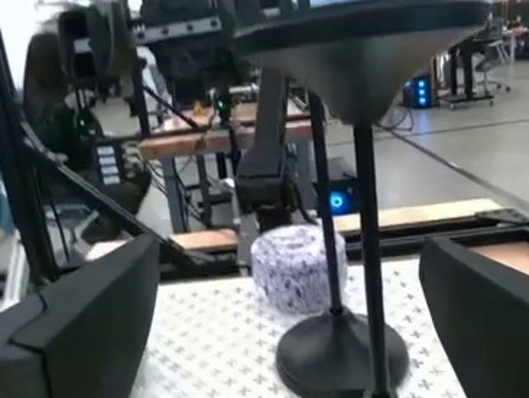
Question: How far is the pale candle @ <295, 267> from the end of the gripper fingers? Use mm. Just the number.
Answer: 175

